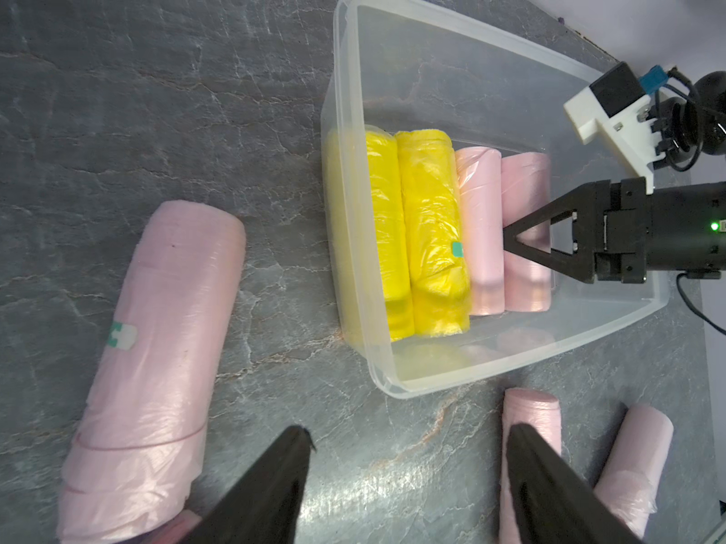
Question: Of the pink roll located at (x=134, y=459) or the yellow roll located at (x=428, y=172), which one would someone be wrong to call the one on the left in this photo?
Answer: the yellow roll

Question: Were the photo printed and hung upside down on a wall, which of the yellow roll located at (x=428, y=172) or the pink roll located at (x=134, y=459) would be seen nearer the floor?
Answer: the yellow roll

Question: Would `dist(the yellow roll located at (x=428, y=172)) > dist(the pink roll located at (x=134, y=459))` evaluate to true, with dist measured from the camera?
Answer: yes

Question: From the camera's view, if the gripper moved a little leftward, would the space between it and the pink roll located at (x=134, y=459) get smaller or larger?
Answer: smaller

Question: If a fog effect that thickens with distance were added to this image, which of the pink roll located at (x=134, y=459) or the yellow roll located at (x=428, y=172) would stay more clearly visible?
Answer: the pink roll

